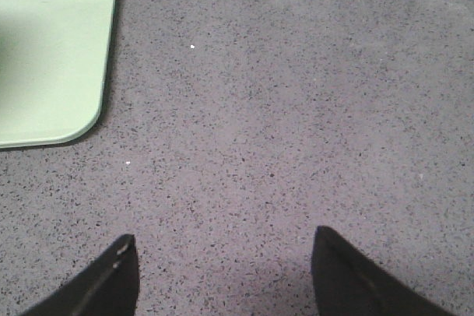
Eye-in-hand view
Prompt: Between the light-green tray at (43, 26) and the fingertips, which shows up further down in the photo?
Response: The fingertips.

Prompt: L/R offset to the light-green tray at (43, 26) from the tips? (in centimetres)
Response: 19.5 centimetres left.

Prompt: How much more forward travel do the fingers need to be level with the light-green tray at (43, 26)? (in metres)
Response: 0.332 metres.

